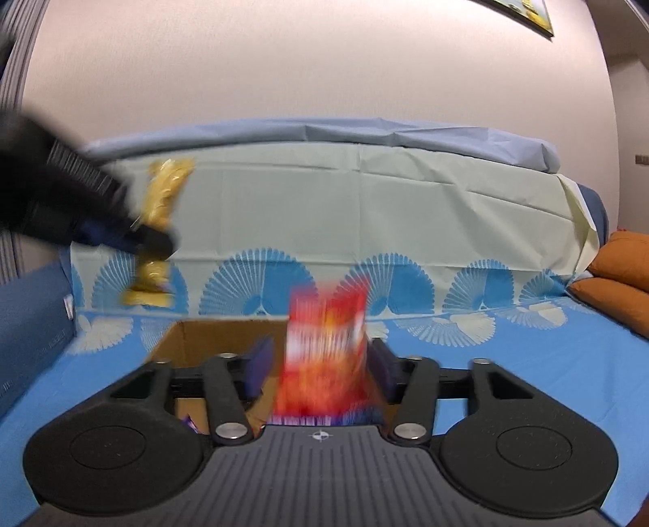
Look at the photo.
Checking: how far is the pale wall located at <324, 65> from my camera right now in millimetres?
752 millimetres

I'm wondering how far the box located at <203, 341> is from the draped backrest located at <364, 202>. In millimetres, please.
481 millimetres

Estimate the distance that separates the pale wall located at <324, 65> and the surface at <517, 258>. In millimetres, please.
820 millimetres

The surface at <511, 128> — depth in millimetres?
885 millimetres

